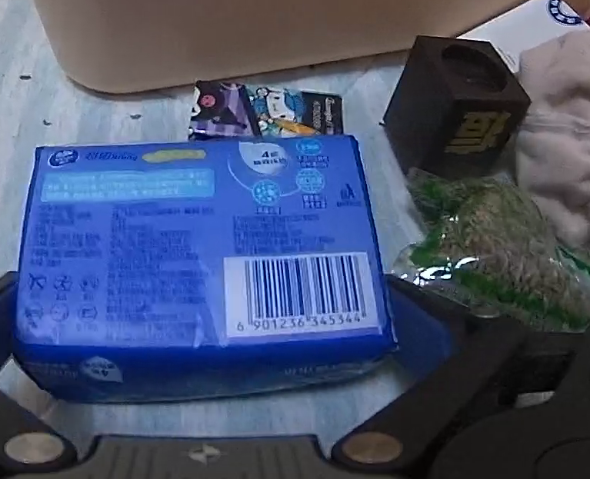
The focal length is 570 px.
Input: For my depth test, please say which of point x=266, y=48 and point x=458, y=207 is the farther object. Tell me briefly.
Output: I'd go with point x=266, y=48.
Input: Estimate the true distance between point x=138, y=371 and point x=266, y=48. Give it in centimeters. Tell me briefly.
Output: Around 13.0 centimeters.
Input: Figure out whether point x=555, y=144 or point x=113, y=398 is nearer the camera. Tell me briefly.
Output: Point x=113, y=398, it seems.
